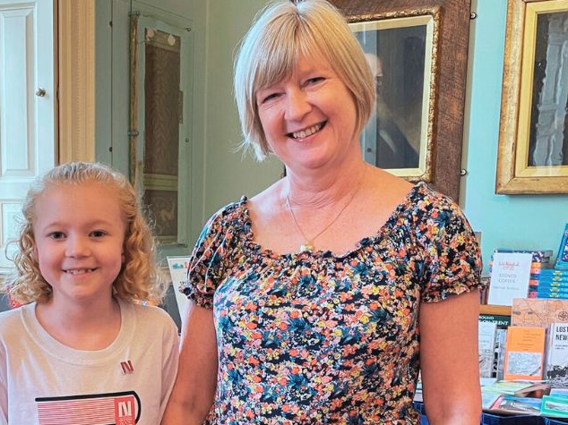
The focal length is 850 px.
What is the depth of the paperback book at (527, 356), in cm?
295.3
